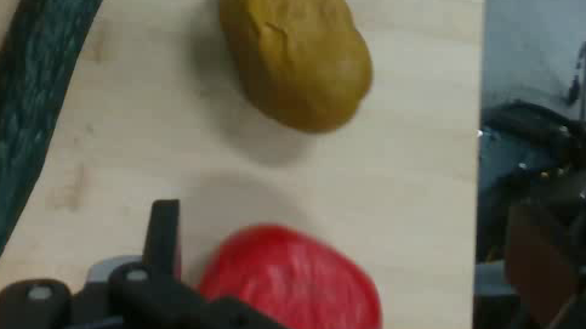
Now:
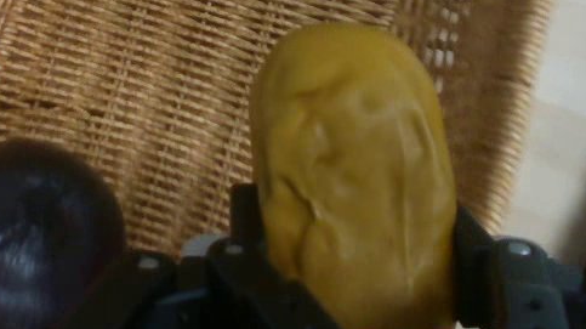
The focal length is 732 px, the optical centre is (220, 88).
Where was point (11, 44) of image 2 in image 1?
out of view
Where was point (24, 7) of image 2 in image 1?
out of view
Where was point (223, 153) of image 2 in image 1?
out of view
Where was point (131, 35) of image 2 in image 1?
out of view
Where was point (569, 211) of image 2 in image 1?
out of view
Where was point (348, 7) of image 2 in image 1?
out of view
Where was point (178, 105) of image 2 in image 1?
out of view
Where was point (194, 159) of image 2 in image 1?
out of view
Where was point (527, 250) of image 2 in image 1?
on the gripper
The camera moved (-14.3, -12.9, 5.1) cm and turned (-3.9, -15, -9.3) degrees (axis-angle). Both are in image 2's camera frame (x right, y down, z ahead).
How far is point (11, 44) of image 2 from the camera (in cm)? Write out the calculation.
Same point in image 1: out of view, so can't triangulate
Estimated depth ≈ 33.0 cm
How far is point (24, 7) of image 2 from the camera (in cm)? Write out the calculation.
Same point in image 1: out of view, so can't triangulate
Estimated depth ≈ 33.2 cm
